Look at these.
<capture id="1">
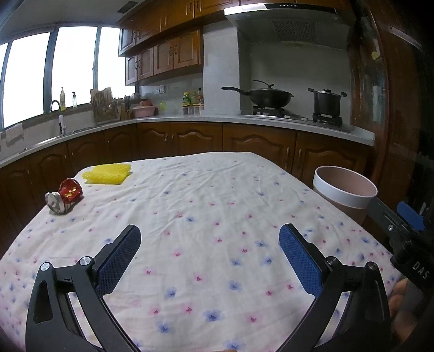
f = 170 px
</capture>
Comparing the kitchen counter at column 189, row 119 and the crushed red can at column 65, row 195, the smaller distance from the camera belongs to the crushed red can.
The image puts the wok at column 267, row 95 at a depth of 101.4 cm.
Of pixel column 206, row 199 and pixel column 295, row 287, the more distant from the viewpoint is pixel column 206, row 199.
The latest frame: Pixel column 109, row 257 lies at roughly 6.5 cm from the camera.
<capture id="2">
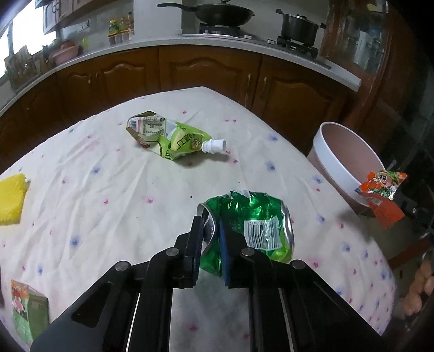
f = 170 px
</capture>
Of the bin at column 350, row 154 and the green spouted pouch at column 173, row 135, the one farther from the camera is the bin.
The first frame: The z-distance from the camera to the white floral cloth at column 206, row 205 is 30.7 cm.
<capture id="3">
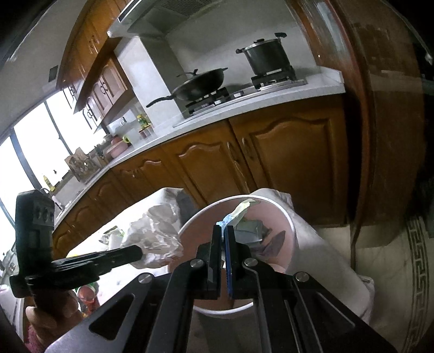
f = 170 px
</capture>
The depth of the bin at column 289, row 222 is 20.2 cm.
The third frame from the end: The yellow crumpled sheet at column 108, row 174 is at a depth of 39.8 cm.
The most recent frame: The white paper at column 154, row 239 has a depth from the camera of 17.4 cm.
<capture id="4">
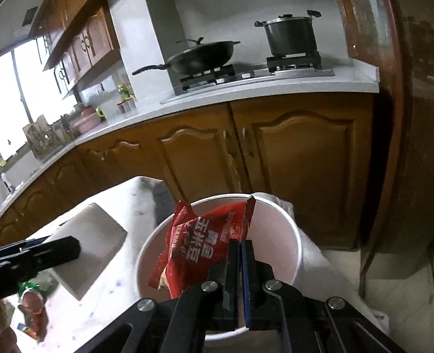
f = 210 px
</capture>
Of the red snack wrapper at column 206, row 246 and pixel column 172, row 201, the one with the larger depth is pixel column 172, row 201.
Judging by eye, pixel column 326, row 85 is 44.8 cm from the camera.
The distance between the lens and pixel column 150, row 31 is 87.7 cm.
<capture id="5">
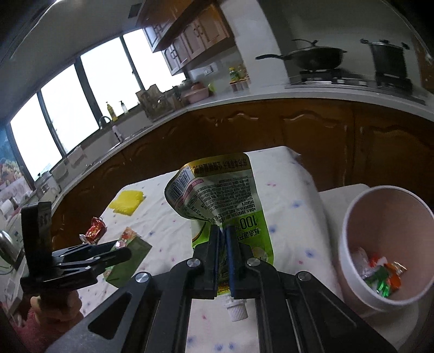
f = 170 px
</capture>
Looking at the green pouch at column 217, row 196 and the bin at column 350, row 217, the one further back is the bin.
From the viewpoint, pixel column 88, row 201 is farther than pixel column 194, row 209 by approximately 98.7 cm.
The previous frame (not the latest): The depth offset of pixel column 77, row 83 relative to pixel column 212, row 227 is 123.8 cm.
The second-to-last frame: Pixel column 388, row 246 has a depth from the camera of 50.3 cm.
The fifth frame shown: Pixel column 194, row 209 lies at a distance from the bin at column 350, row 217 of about 22.0 cm.
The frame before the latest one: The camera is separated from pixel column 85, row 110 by 171.5 cm.
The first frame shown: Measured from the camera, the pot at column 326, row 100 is 83.9 cm away.
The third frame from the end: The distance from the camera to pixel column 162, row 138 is 82.8 cm.
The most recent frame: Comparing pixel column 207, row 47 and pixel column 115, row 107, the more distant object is pixel column 115, row 107.
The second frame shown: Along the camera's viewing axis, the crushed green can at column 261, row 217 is 12.4 cm out.
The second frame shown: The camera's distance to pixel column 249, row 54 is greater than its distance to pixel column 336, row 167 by 31.6 cm.
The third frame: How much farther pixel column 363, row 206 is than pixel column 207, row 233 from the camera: 16.9 cm.
